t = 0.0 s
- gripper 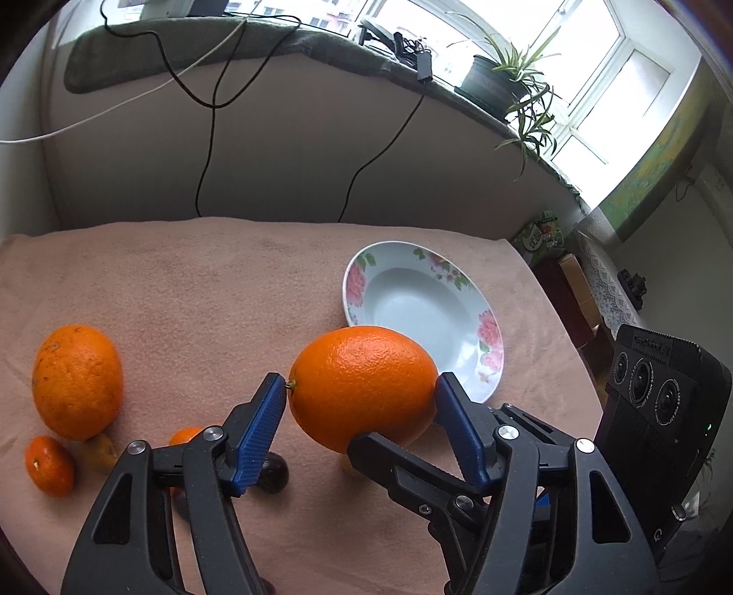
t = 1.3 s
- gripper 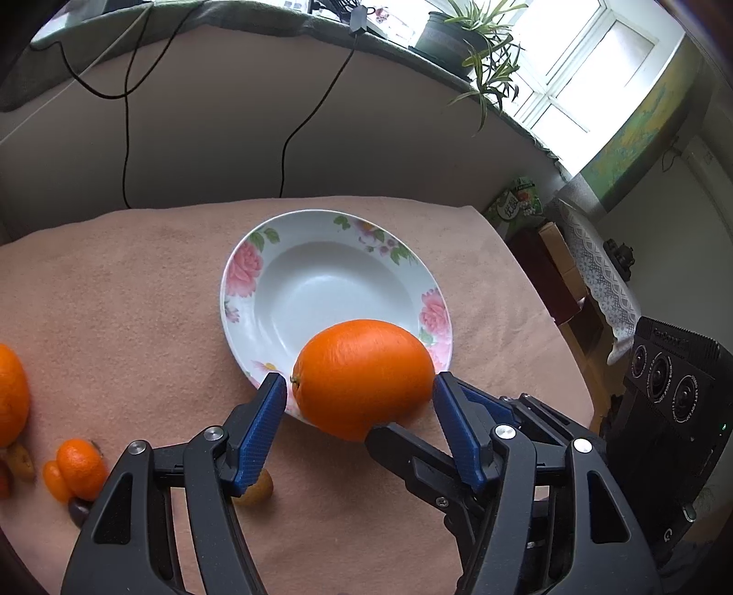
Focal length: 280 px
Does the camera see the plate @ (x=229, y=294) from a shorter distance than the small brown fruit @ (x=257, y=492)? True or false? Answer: false
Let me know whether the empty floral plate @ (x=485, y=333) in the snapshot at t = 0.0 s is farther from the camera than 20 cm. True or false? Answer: true
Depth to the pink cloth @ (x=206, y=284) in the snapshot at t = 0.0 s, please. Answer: 20.2 cm
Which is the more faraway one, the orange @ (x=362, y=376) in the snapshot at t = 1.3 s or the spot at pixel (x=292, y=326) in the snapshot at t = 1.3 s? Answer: the spot at pixel (x=292, y=326) in the snapshot at t = 1.3 s
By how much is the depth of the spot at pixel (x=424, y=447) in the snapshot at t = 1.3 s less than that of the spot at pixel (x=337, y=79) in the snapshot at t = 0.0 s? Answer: 18.6 cm
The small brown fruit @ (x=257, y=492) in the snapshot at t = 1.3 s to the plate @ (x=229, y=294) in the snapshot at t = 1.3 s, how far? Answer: 11.8 cm
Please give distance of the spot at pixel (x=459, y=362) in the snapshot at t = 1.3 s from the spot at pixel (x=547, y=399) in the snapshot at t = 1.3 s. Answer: 15.4 cm
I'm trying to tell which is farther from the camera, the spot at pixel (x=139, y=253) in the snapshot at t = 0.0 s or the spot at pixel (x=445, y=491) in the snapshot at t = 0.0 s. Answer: the spot at pixel (x=139, y=253) in the snapshot at t = 0.0 s
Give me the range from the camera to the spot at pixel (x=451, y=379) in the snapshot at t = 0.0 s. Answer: 10.7 cm
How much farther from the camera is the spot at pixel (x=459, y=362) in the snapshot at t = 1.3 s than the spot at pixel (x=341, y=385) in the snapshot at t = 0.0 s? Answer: 14.8 cm
